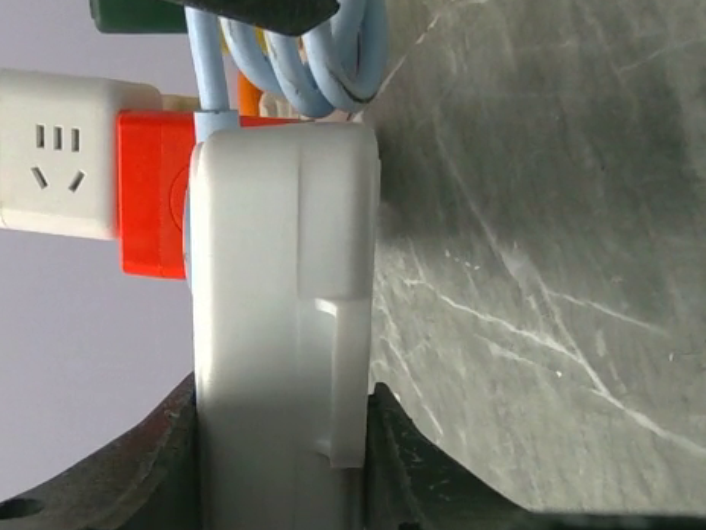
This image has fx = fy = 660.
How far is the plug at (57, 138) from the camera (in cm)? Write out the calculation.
True span ≈ 5.6 cm
Opposite edges: (47, 232), (64, 74)
Apparent span = √((64 - 47)² + (232 - 74)²) = 159 px
Depth = focal length · true span / apparent span = 660 · 5.6 / 159 = 23.2 cm
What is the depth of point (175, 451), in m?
0.100
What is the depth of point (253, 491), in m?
0.117
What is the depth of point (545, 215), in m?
0.233
